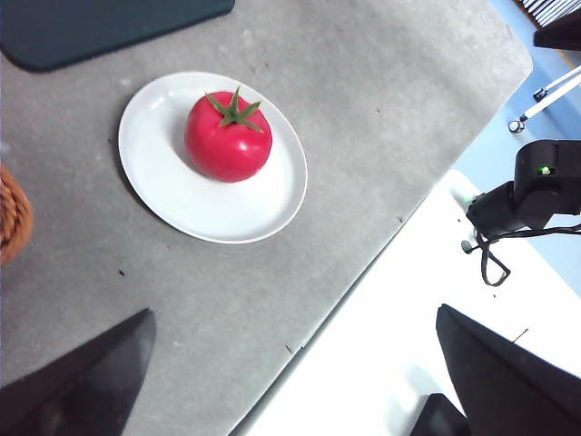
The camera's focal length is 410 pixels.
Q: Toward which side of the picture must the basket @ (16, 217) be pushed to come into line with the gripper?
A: right
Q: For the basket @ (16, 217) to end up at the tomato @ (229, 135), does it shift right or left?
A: right
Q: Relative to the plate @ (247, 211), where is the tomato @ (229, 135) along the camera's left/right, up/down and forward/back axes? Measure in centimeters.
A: left 0.9 centimeters, up 6.4 centimeters, back 5.6 centimeters
